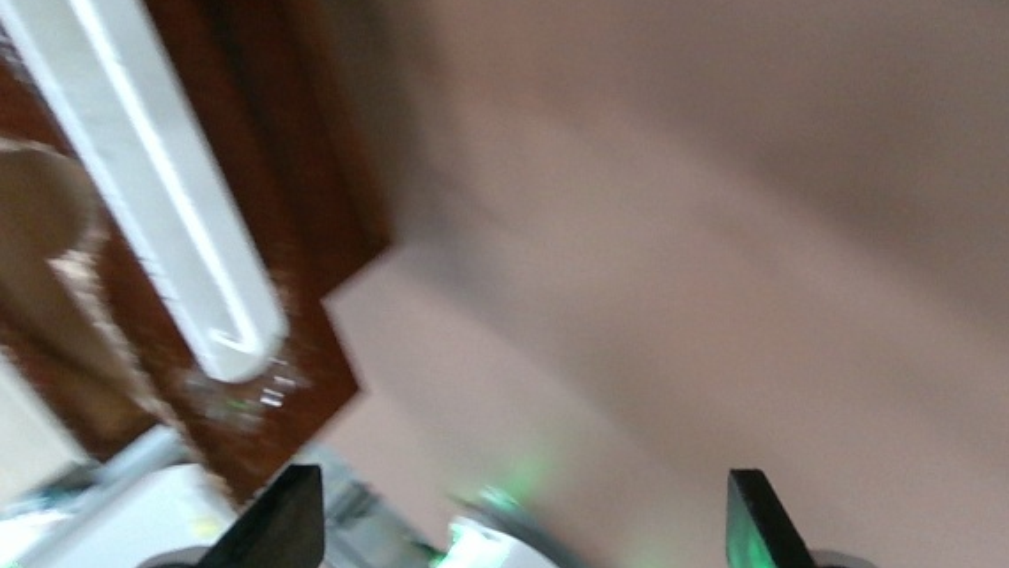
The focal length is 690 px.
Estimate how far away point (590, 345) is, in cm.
43.8
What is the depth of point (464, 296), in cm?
48.9
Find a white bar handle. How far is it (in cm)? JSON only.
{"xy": [131, 126], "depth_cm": 24.6}
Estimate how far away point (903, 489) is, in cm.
35.5
